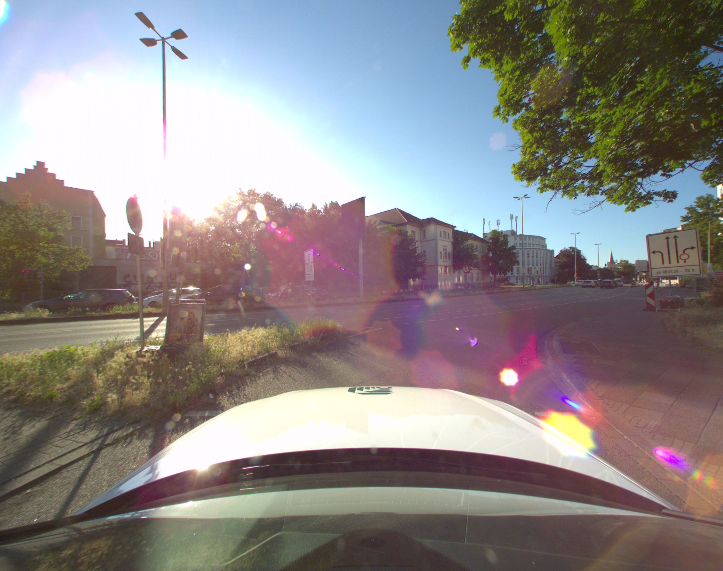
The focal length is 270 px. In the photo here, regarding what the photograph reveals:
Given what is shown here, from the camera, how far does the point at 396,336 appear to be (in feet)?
25.8

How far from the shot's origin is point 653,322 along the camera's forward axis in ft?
28.0

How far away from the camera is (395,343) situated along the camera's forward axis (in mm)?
7020

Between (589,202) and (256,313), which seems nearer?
(589,202)

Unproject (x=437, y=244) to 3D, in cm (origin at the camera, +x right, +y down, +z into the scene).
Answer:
(1360, -748, 5163)

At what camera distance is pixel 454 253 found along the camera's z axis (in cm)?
5553

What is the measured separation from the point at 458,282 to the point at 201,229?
54281 mm

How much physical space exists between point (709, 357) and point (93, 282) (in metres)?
50.5

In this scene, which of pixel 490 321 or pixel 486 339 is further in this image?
pixel 490 321

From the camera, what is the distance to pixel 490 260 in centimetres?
7129

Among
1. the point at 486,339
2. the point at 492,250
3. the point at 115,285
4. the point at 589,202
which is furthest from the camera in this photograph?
the point at 492,250

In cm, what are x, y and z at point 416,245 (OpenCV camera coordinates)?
(981, -752, 5328)

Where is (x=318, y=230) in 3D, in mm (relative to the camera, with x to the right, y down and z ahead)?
(-6837, -7560, 38456)

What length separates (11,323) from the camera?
10.8m

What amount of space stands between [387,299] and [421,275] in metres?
27.5

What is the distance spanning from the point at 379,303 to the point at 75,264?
29.8m

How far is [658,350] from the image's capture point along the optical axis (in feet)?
17.6

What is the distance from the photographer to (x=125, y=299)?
1515cm

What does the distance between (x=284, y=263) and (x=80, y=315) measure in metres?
23.5

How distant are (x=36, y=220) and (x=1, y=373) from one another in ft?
105

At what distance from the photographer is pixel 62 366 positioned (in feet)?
14.5

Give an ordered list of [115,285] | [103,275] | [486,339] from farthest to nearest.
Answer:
1. [103,275]
2. [115,285]
3. [486,339]

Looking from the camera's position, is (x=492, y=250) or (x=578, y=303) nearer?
(x=578, y=303)
